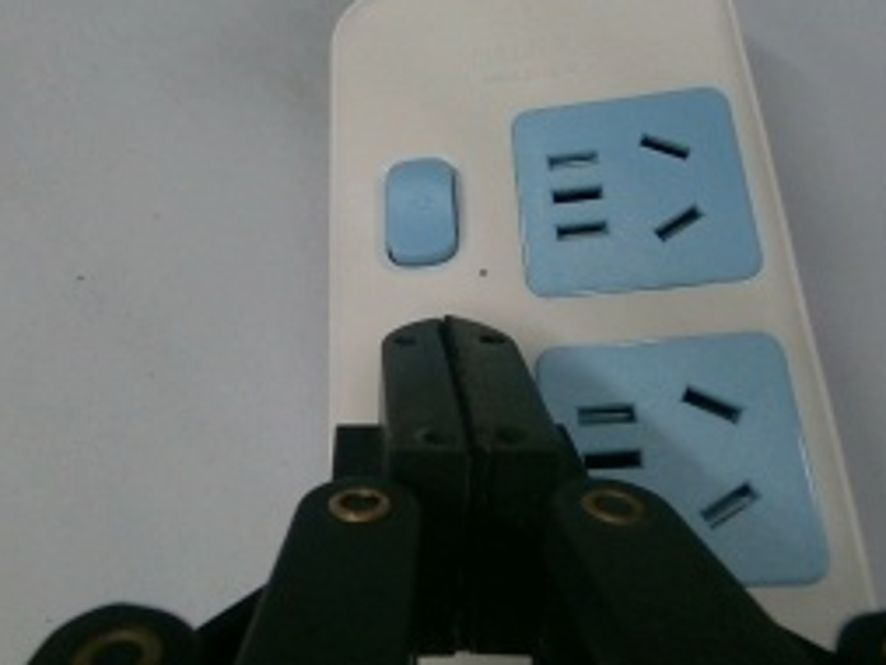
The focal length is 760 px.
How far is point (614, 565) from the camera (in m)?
0.062
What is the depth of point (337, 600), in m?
0.058
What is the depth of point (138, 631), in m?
0.059
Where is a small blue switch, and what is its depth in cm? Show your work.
Position in the image: (421, 176)
Endpoints: (386, 211), (453, 211)
Span in the image = 453 - 386 = 67 px
Real span ~ 1.1 cm
Depth = focal length * real span / span in the image = 760 * 1.1 / 67 = 12.5 cm
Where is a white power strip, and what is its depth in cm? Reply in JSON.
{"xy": [558, 201], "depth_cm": 12.0}
